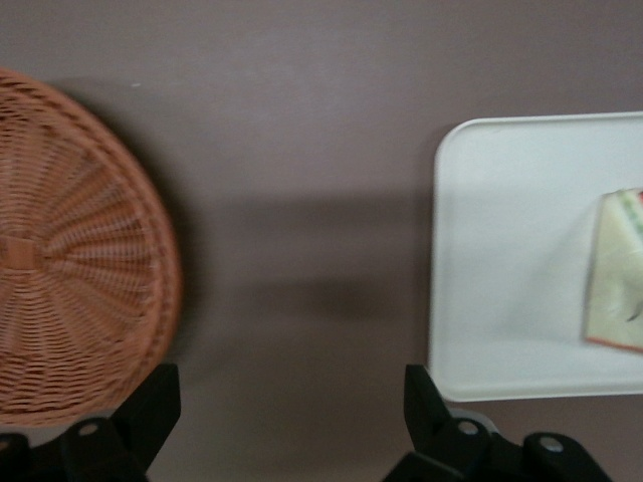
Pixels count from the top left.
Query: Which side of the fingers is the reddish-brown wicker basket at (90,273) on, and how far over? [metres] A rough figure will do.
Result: 0.19 metres to the left
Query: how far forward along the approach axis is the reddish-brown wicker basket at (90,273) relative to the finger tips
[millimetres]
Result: 182 millimetres
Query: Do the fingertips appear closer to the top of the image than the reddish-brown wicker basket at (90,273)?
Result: no
